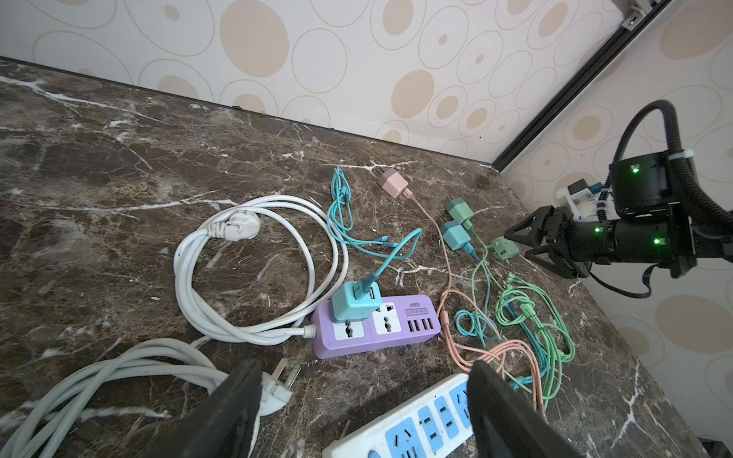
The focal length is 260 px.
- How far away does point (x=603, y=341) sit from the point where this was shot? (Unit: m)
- Approx. 0.514 m
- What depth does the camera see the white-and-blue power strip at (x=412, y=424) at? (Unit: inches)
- Approx. 9.9 in
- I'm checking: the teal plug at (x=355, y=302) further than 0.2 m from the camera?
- Yep
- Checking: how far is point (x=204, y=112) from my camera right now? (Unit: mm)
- Approx. 412 mm
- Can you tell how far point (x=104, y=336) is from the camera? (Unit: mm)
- Approx. 215 mm
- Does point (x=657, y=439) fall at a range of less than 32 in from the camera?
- Yep
